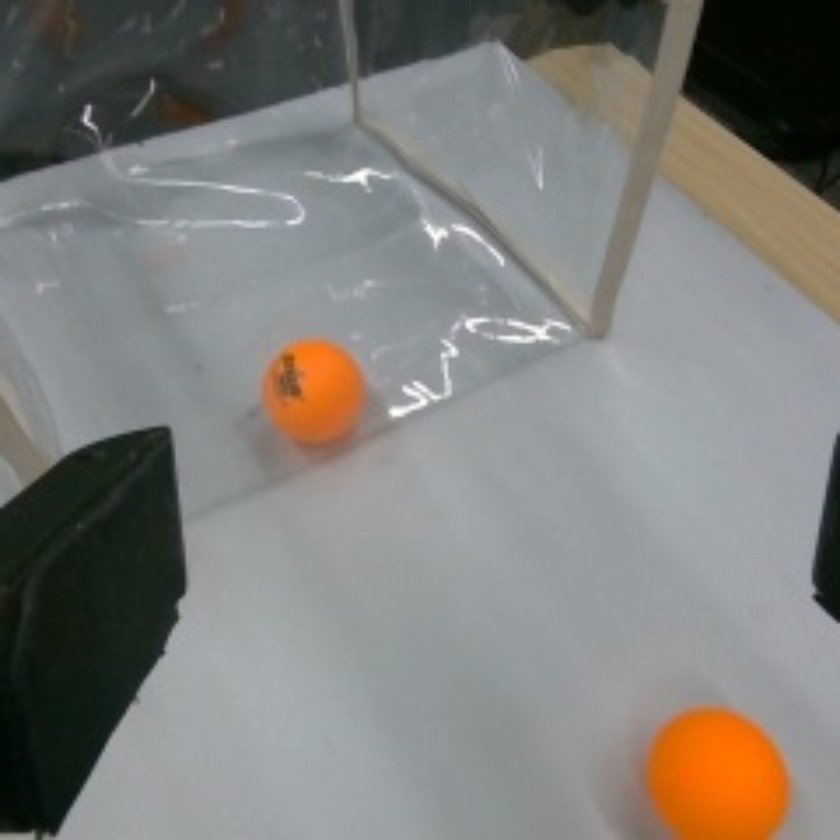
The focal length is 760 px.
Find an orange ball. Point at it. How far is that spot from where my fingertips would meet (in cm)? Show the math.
Where the fingertips would meet: pixel (496, 463), depth ≈ 11.2 cm
Orange ball: pixel (719, 771), depth ≈ 21.2 cm
Ahead = object depth - fingertip depth = 21.2 - 11.2 = 10.0 cm
Right of the fingertips ≈ 7.0 cm
Down from the fingertips ≈ 9.2 cm
Total distance = √(ahead² + right² + down²) = √(10.0² + 7.0² + 9.2²) = 15.3 cm
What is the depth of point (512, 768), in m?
0.245
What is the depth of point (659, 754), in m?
0.227
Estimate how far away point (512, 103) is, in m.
0.460
